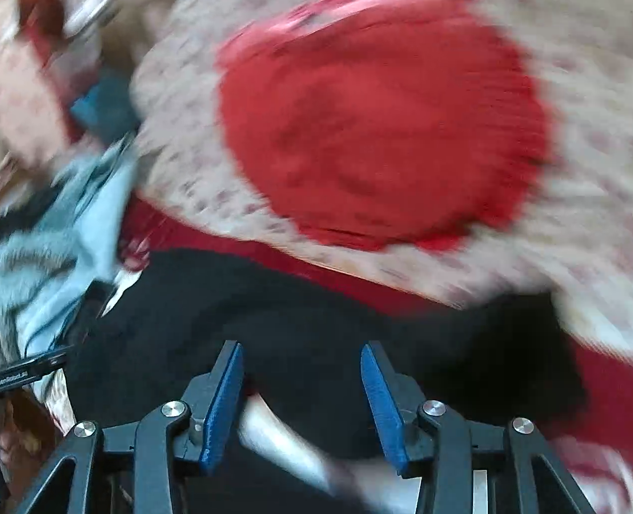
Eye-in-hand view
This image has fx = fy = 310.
1. What is the distance between the camera and the spot at pixel x=445, y=174? Tell me briefly.
Seen from the camera, the spot at pixel x=445, y=174 lies at a depth of 275 mm.
2. I want to know how far the spot at pixel x=397, y=254 is from the camera. Tell me briefly.
The z-distance from the camera to the spot at pixel x=397, y=254 is 366 mm.
3. Answer this for the image: the spot at pixel x=51, y=323 closer to the camera than the spot at pixel x=402, y=281?
No.
